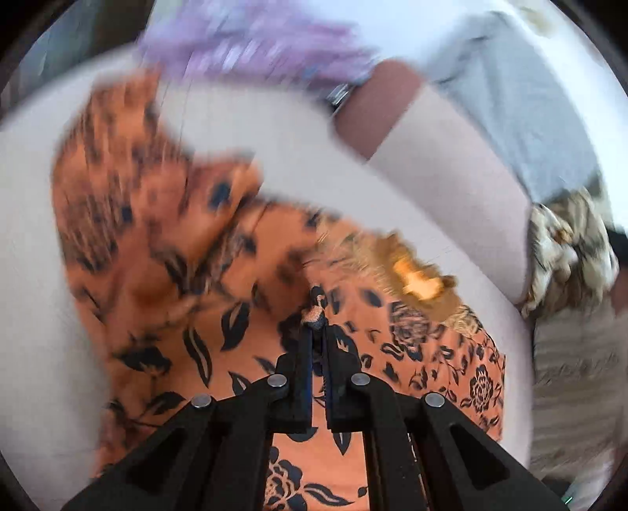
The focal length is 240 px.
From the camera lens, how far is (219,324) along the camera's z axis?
0.483ft

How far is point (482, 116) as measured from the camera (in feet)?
1.216

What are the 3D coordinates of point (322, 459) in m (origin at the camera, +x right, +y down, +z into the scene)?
(0.006, 0.138, 0.135)

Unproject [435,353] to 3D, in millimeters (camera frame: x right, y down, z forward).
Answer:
(136, 95, 233)

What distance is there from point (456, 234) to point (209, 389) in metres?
0.518

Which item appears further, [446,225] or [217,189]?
[446,225]

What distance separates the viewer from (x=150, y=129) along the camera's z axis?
176 mm

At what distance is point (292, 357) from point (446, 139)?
45.3 cm

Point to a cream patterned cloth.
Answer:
(569, 252)

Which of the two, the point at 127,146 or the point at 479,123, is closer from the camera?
the point at 127,146

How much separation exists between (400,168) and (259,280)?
1.174 ft

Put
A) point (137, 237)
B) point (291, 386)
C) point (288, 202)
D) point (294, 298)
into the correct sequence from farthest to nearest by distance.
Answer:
point (288, 202)
point (294, 298)
point (137, 237)
point (291, 386)

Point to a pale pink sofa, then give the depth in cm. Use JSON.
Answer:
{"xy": [243, 130], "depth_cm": 25.7}

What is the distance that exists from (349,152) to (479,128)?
328mm

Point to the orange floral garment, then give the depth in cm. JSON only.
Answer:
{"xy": [251, 283], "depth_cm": 17.3}

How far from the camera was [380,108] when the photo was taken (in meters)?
0.345

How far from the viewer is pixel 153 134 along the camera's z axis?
0.177m

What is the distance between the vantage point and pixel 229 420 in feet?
0.194

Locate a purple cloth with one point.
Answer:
[243,43]

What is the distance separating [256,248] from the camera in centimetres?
18.8

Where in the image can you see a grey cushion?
(522, 114)

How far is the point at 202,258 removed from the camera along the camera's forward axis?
0.498 ft
